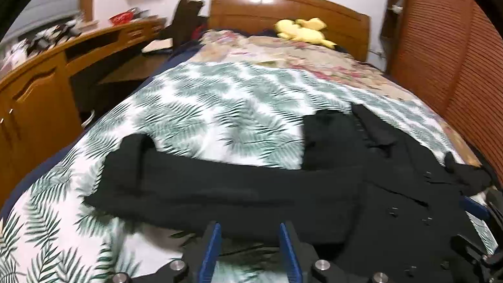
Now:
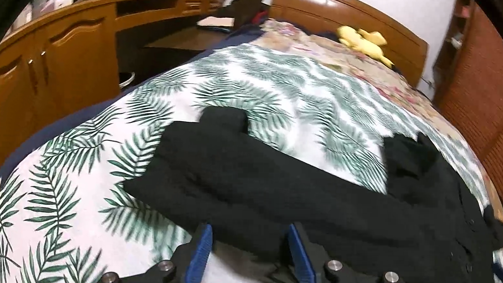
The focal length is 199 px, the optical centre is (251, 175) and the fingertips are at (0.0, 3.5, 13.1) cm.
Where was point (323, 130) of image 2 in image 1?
[232, 127]
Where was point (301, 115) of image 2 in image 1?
[214, 121]
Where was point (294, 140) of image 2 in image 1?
[207, 143]
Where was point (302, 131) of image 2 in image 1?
[214, 133]
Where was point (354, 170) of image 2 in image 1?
[265, 154]
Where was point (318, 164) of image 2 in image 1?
[220, 158]
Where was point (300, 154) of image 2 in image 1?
[206, 154]
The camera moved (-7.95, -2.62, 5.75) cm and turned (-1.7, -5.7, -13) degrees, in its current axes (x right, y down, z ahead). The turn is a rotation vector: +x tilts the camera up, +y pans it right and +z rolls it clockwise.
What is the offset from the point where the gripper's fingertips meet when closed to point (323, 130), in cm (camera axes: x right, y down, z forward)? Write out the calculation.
In image 1: (232, 127)
Lens distortion: too large to triangulate
Depth by eye ≈ 26.0 cm
Right of the camera ≈ 10.0 cm
Down from the camera ≈ -6.3 cm
From the fingertips = (right, down, depth) − fingertips = (10.0, -6.3, 26.0) − (0.0, 3.5, 13.1) = (10.0, -9.8, 12.9) cm
Between the fingers? no
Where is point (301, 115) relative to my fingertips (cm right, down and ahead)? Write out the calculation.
In image 1: (214, 121)
Lens distortion: small
With the camera's turn undone = (214, 121) rotated by (1.7, 5.7, 13) degrees = (247, 111)
Disparity in x = 247 − 301 = -54 px
Pixels from centre = 247 − 251 = -4 px
Depth = (focal length × move right − pixels from centre × move ahead) ÷ disparity = (199 × (-7.95) − (-4) × 5.75) ÷ (-54) = (-1582.05 − (-23)) ÷ (-54) = -1559.05 ÷ (-54) = 28.9 cm
Right of the camera ≈ 7.5 cm
Down from the camera ≈ -9.2 cm
From the fingertips = (right, down, depth) − fingertips = (7.5, -9.2, 28.9) − (0.0, 3.5, 13.1) = (7.5, -12.7, 15.8) cm
Between the fingers? no
